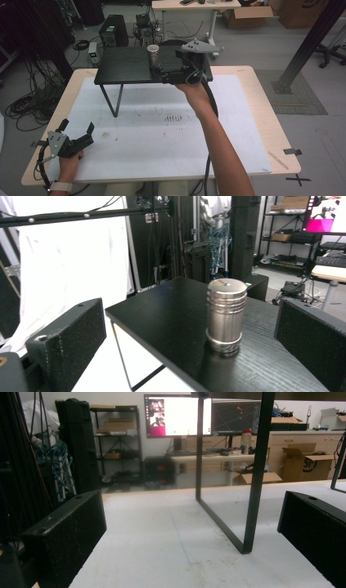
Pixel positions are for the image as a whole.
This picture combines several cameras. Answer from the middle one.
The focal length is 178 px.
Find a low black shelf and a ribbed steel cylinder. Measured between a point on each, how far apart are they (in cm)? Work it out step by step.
Low black shelf: pixel (171, 314), depth ≈ 28.8 cm
Ribbed steel cylinder: pixel (225, 316), depth ≈ 18.6 cm
Offset in the image plane ≈ 5.8 cm
Depth offset = 28.8 - 18.6 = 10.2 cm
Distance = √(offset in the image plane² + depth offset²) = √(5.8² + 10.2²) = 11.7 cm
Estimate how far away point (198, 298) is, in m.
0.33
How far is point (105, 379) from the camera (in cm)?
44.0
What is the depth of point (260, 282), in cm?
164.8
